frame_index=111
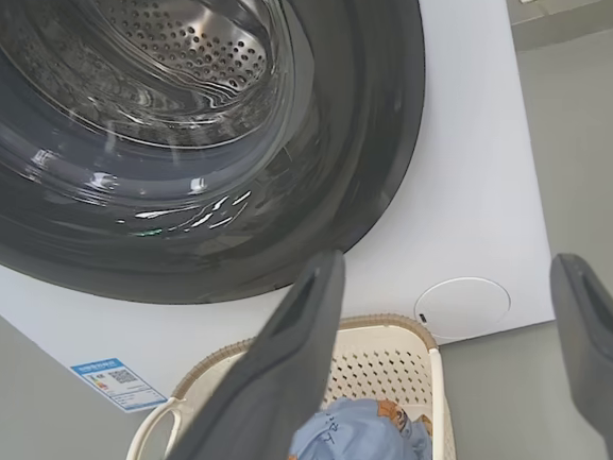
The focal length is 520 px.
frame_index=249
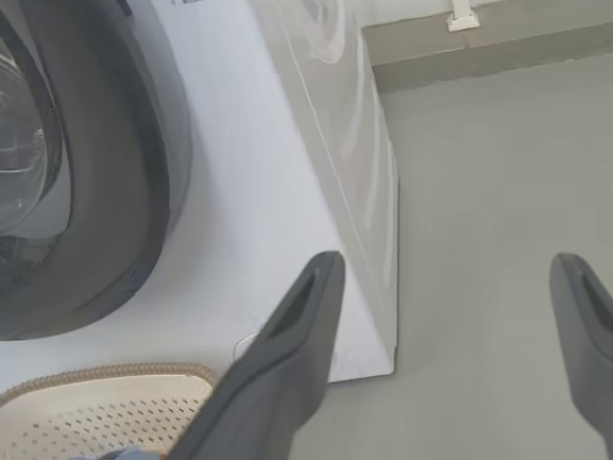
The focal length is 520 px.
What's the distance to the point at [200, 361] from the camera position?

59 cm

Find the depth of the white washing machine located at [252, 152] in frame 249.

40 cm

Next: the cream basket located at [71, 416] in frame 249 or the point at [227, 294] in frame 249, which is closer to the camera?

the point at [227, 294] in frame 249

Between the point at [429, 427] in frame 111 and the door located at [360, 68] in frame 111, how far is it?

36 cm

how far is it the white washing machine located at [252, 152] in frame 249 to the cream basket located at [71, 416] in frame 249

38 cm

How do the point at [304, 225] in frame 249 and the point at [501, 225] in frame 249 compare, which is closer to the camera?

the point at [304, 225] in frame 249

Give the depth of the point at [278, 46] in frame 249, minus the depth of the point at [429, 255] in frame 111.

-13 cm

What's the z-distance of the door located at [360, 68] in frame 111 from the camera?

34 cm

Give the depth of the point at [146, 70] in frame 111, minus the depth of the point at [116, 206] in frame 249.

7 cm

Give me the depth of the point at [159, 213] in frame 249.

39 cm

